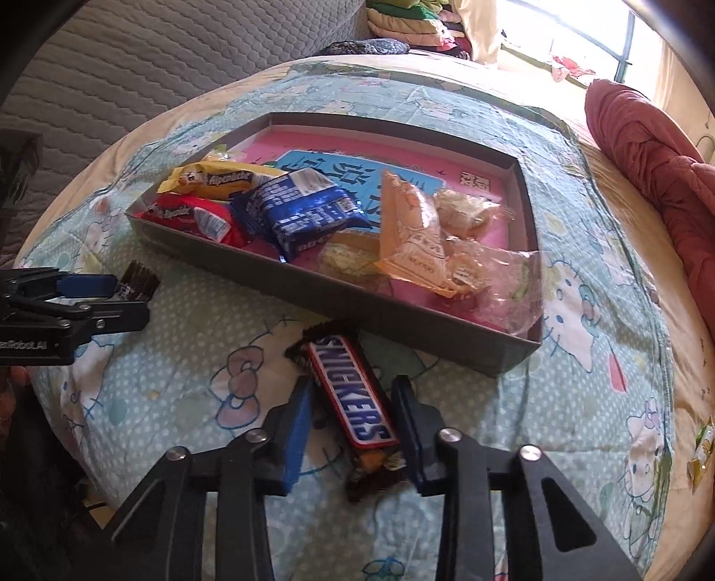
[request] Give the depth of point [464, 461] relative to the camera.
[reply] Approx. 6.4 centimeters.
[request] Work out whether point [151, 387] or point [507, 100] is the more distant one.
[reply] Point [507, 100].
[request] depth of point [492, 306]
[reply] Approx. 11.8 centimeters.
[request] How far is point [431, 235] from where the picture was taken?
[reply] Approx. 11.9 centimeters.
